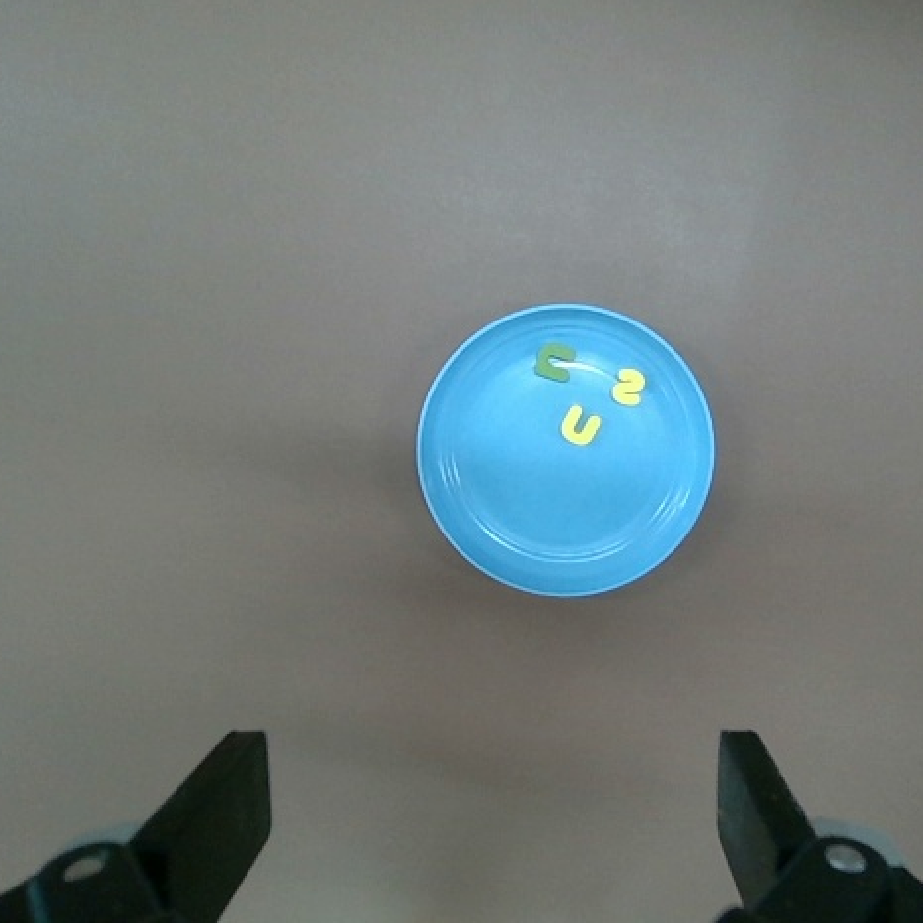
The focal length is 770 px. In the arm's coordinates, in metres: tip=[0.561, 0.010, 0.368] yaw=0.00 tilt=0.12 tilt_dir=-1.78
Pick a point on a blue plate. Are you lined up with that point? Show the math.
Blue plate: at (567, 428)
Where the gripper would land: (542, 439)
Gap right in the picture ≈ 0.017 m
Gap up in the picture ≈ 0.007 m
Picture right, in the arm's axes = (cos(yaw), sin(yaw)) = (cos(0.00), sin(0.00)) = (1.000, 0.000)
Picture up, in the arm's axes = (-sin(yaw), cos(yaw)) = (0.000, 1.000)
Move = gap right * picture right + gap up * picture up = 0.017 * (1.000, 0.000) + 0.007 * (0.000, 1.000) = (0.017, 0.007) m
New position = tip + move = (0.561, 0.010) + (0.017, 0.007) = (0.578, 0.017) m
Distance to move = sqrt(0.017^2 + 0.007^2) = 0.018 m
Lined up (within 0.02 m)? 0.018 < 0.02, so yes
